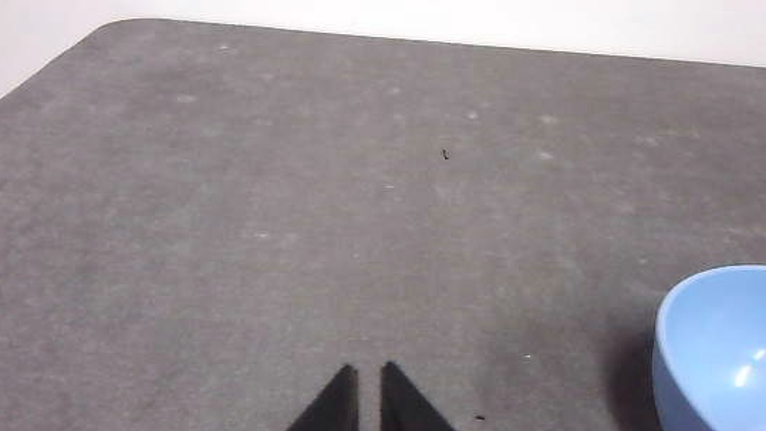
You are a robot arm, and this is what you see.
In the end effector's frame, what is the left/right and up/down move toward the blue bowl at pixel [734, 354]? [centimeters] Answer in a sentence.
It's 15.8 centimetres right and 8.0 centimetres down in the gripper's frame.
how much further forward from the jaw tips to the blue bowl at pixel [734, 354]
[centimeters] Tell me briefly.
Something like 14.2 centimetres.
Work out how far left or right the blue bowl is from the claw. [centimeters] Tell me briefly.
From here, 15.8 centimetres right.
